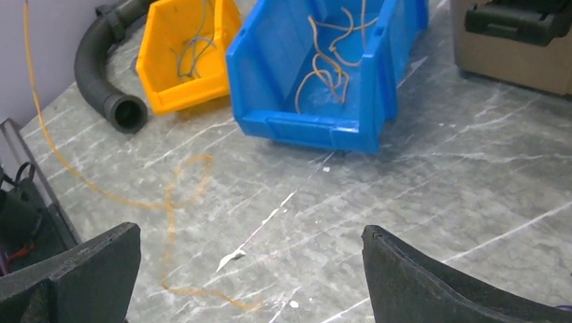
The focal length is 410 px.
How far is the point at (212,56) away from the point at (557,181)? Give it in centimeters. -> About 45.6 centimeters
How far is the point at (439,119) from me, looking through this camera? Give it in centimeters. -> About 41.7 centimeters
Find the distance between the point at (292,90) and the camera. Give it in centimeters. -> About 50.7 centimeters
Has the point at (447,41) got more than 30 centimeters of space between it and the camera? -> Yep
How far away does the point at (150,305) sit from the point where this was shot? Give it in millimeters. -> About 402 millimeters
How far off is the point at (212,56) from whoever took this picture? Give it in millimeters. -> About 604 millimeters
